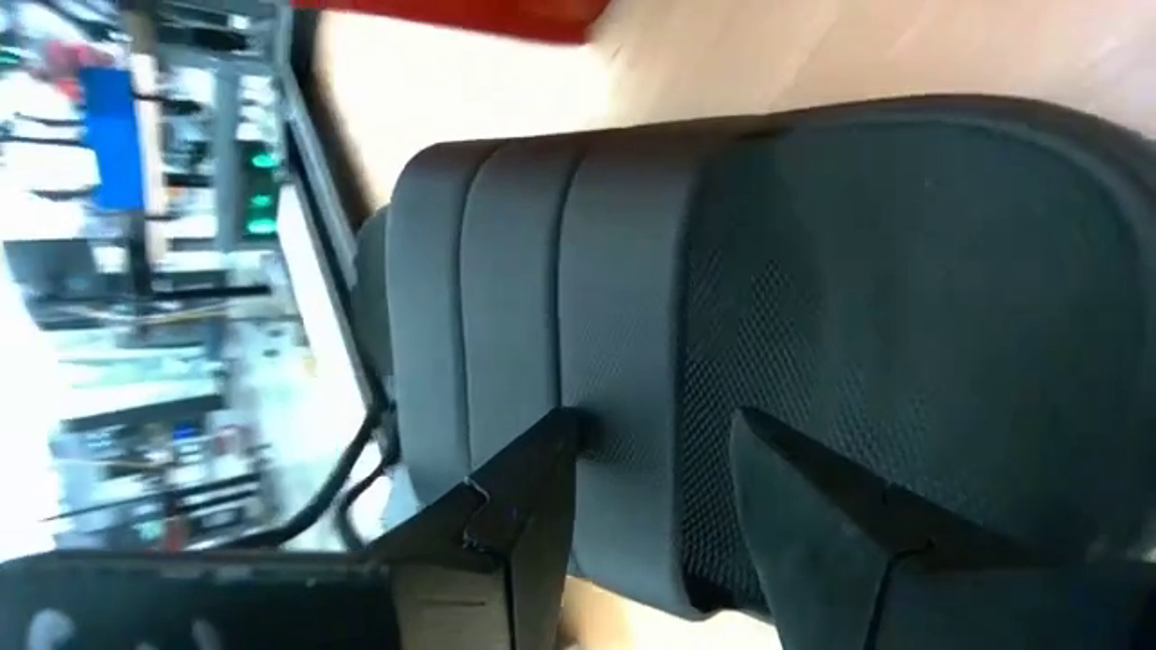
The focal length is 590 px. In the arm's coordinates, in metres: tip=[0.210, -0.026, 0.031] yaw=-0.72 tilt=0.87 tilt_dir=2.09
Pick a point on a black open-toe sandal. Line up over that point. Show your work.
Black open-toe sandal: pixel (777, 325)
Where the gripper would land: (637, 432)
Error right in the picture ≈ 0.020 m
Error up in the picture ≈ 0.021 m
Picture right, in the arm's axes = (cos(yaw), sin(yaw)) = (cos(-0.72), sin(-0.72)) = (0.752, -0.659)
Picture up, in the arm's axes = (-sin(yaw), cos(yaw)) = (0.659, 0.752)
Move = error right * picture right + error up * picture up = 0.020 * (0.752, -0.659) + 0.021 * (0.659, 0.752) = (0.029, 0.003) m
Target = tip + move = (0.210, -0.026) + (0.029, 0.003) = (0.239, -0.023) m
Distance to move = sqrt(0.029^2 + 0.003^2) = 0.029 m
Lined up to begin with (within 0.02 m)? 0.029 >= 0.02, so no
